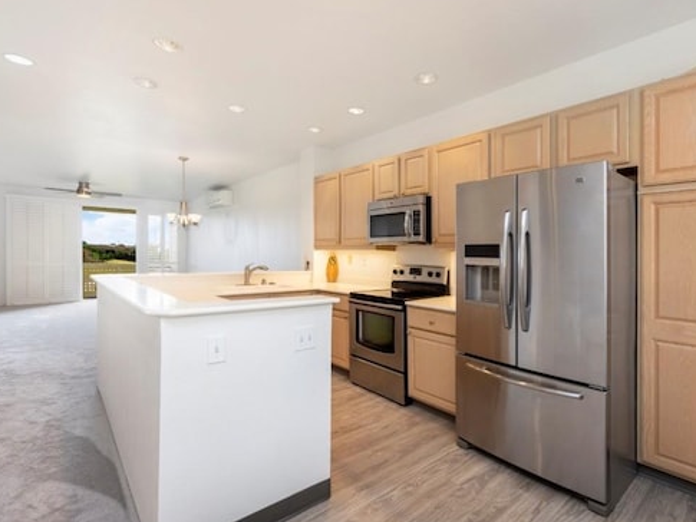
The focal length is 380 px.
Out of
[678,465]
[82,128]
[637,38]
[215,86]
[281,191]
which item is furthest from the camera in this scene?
[281,191]

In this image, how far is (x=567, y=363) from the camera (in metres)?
1.99

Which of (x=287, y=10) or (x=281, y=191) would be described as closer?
(x=287, y=10)

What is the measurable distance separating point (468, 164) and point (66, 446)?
3532 mm

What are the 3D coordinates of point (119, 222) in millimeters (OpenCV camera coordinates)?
(-5735, -948, 10131)

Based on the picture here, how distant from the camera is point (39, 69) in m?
3.17

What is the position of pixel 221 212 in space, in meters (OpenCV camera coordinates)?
(-2.81, -1.07, 8.89)

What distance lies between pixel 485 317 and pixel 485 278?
0.25 metres

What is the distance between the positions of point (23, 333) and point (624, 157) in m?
7.75

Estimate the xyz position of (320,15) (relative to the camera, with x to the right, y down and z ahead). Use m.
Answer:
(-0.15, -1.47, 2.35)

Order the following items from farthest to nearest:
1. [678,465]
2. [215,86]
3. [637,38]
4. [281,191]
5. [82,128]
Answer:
1. [281,191]
2. [82,128]
3. [215,86]
4. [637,38]
5. [678,465]

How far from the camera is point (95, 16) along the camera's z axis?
2.43 m

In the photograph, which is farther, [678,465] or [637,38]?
[637,38]

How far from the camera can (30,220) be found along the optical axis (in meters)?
8.89

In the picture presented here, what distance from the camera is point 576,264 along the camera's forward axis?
6.43 feet

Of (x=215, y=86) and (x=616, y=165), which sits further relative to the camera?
(x=215, y=86)

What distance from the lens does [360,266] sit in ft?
15.7

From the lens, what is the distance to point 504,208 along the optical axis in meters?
2.29

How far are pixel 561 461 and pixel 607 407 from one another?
15.6 inches

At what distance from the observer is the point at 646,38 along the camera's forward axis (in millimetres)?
2449

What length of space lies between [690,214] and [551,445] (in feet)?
4.70

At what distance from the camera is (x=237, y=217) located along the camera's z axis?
8.17m

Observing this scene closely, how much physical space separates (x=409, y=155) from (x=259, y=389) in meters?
2.69
